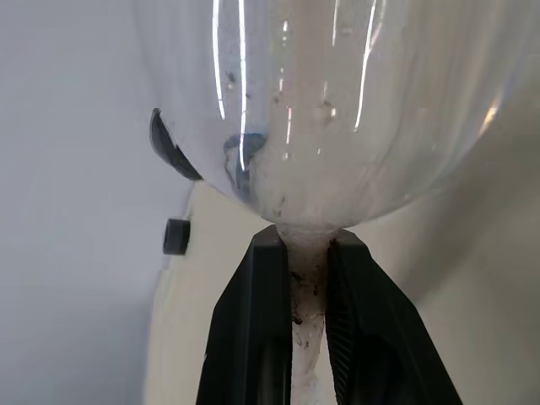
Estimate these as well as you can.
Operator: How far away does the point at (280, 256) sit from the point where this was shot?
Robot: 73mm
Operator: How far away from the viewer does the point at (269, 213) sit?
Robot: 81mm
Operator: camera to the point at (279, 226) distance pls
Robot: 80mm
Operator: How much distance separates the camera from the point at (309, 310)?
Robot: 81mm
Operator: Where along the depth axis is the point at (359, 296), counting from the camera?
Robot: 66mm
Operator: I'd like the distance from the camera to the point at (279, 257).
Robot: 72mm
